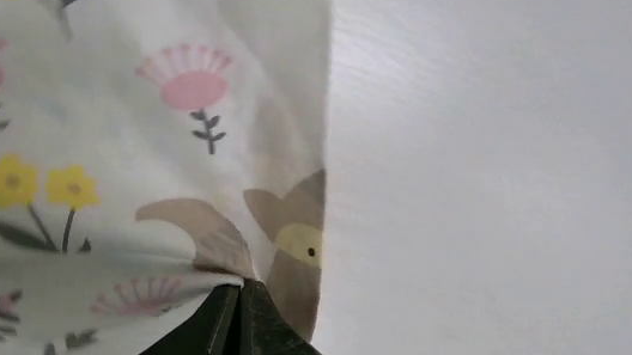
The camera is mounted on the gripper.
### you're the gripper. is the cloth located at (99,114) less than 1 inch from your fingertips? Write 1 for yes and 0 for no.
0

